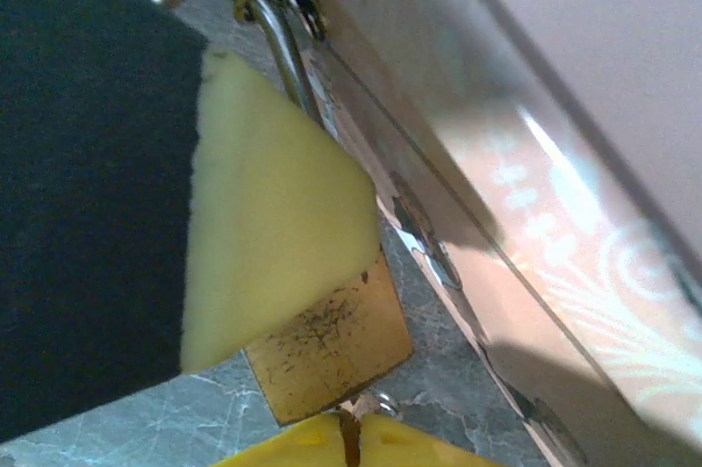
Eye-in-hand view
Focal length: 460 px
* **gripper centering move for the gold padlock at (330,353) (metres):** 0.005 to the left and 0.024 up
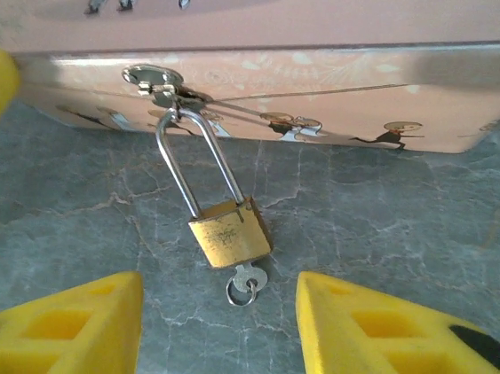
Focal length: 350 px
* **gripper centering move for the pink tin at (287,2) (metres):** 0.019 to the right and 0.069 up
